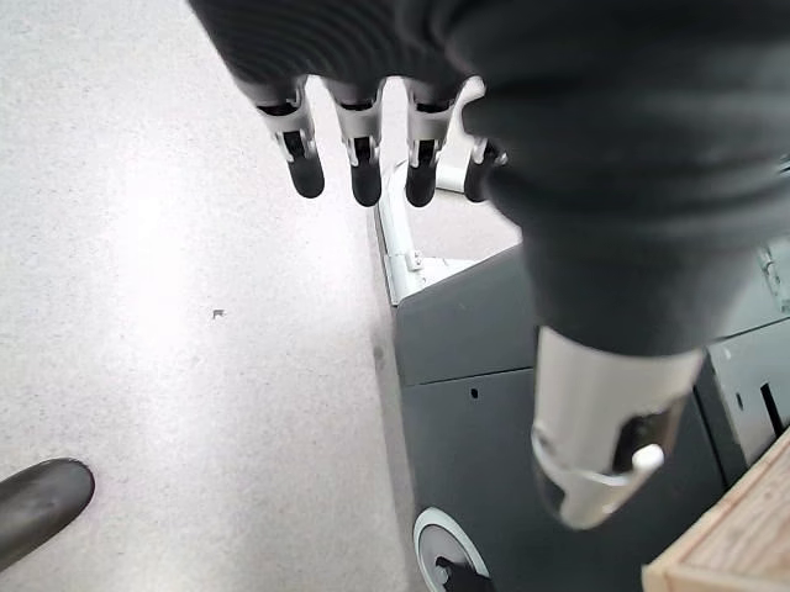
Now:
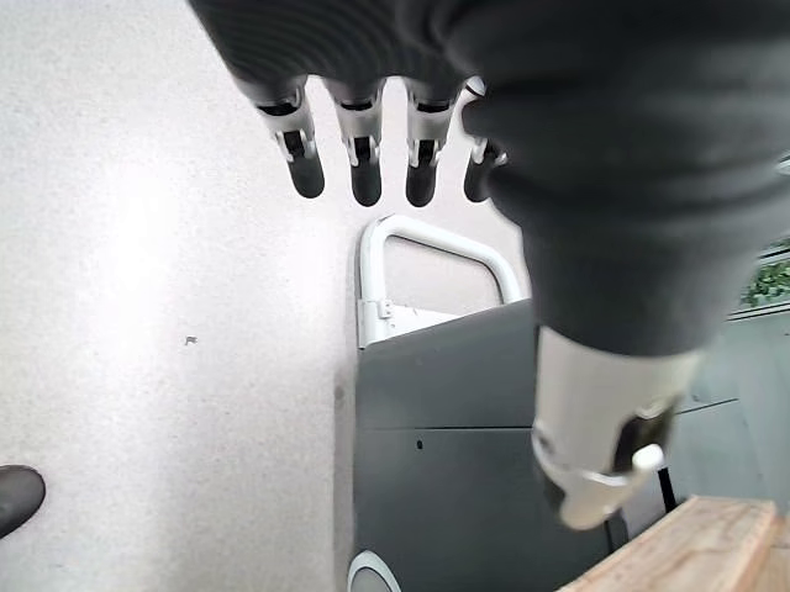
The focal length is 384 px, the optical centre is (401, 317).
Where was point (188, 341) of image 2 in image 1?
[215, 314]
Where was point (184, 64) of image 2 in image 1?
[163, 20]
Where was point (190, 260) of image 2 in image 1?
[203, 230]
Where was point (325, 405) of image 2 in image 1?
[365, 366]
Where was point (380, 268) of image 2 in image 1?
[402, 218]
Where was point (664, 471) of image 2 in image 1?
[766, 389]
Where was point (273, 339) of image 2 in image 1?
[302, 304]
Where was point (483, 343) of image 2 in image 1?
hidden
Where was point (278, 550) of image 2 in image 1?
[339, 516]
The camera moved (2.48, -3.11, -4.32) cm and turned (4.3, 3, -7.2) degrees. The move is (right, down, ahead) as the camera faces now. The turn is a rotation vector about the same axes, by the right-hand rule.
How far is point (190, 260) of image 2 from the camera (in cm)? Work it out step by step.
Same point in image 1: (203, 230)
Lens distortion: small
With the camera's turn undone = (203, 230) rotated by (-4.3, -3, 7.2) degrees = (191, 232)
Shift in y = 232 − 260 = -28 px
Pixels from centre = 232 − 317 = -85 px
Depth = (focal length × move down − pixels from centre × move ahead) ÷ shift = (384 × (-3.11) − (-85) × (-4.32)) ÷ (-28) = (-1194.24 − 367.2) ÷ (-28) = -1561.44 ÷ (-28) = 55.8 cm
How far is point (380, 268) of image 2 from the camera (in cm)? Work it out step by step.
Same point in image 1: (402, 218)
Lens distortion: small
With the camera's turn undone = (402, 218) rotated by (-4.3, -3, 7.2) degrees = (392, 248)
Shift in y = 248 − 268 = -20 px
Pixels from centre = 248 − 317 = -69 px
Depth = (focal length × move down − pixels from centre × move ahead) ÷ shift = (384 × (-3.11) − (-69) × (-4.32)) ÷ (-20) = (-1194.24 − 298.08) ÷ (-20) = -1492.32 ÷ (-20) = 74.6 cm
